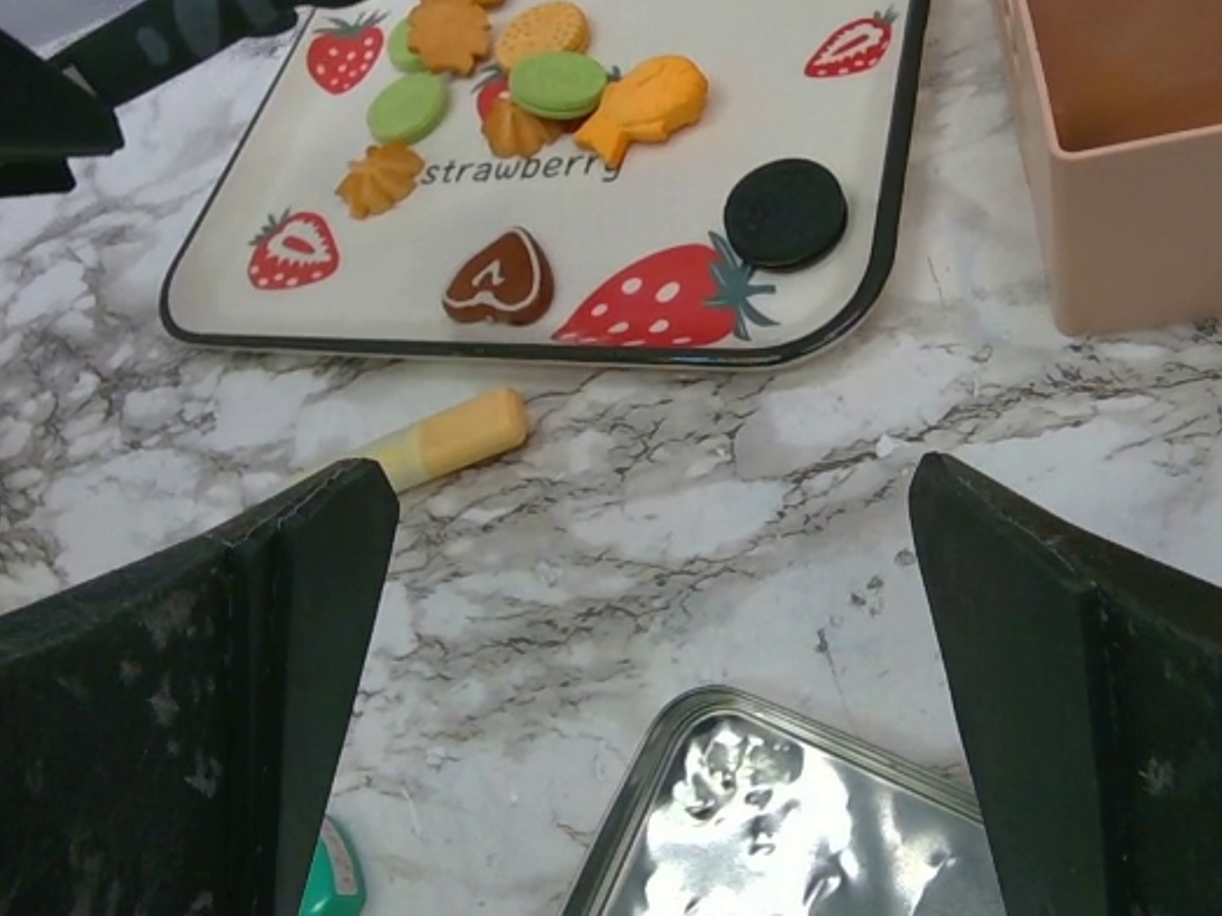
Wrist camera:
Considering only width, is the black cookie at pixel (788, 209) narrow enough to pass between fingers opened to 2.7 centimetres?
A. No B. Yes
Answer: A
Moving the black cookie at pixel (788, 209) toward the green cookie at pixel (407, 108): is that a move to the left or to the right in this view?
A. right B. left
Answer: B
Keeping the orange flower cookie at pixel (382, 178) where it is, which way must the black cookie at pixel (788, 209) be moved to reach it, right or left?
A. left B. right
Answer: A
